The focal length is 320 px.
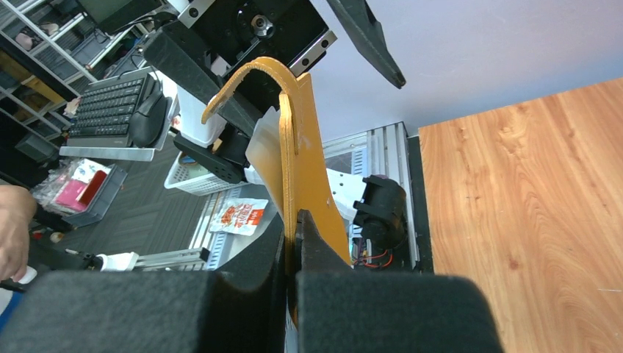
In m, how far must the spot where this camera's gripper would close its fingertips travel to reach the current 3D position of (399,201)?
0.38

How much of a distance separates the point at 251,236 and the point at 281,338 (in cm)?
71.1

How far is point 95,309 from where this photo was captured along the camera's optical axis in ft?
0.10

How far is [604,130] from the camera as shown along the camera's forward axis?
0.53 meters

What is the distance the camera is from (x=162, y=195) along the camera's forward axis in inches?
109.90

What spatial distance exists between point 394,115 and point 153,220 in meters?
2.43

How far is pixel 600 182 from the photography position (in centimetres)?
48.5

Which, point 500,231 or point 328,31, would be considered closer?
point 328,31

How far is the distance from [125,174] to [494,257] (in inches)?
148.02

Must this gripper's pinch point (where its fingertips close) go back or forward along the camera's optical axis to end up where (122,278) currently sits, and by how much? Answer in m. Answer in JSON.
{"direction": "back", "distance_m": 0.115}

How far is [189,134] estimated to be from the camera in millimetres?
484

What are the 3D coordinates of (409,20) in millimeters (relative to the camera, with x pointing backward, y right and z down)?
(-585, 188, -286)

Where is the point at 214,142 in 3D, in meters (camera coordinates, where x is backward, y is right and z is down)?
(-0.504, -0.151, -0.052)

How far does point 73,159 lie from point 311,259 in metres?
4.20

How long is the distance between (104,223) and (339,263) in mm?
3537

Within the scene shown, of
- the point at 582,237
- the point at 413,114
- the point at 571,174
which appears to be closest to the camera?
the point at 582,237

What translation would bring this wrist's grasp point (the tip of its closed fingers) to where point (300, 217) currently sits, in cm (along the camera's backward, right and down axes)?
(2.1, 0.2, -0.2)

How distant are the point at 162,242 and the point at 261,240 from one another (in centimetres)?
251.9

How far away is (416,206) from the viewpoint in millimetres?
619

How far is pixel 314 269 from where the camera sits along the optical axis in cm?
7.9

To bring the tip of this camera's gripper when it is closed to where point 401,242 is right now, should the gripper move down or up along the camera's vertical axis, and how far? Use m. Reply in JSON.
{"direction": "down", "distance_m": 0.099}

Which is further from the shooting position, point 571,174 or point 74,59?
point 74,59

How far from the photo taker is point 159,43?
18.8 centimetres

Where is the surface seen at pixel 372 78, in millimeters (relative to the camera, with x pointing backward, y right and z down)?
(-688, 138, -210)

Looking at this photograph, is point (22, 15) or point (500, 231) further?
point (22, 15)

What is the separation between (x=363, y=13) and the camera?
18.0 cm

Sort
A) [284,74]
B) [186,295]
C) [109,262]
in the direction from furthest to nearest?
[109,262], [284,74], [186,295]
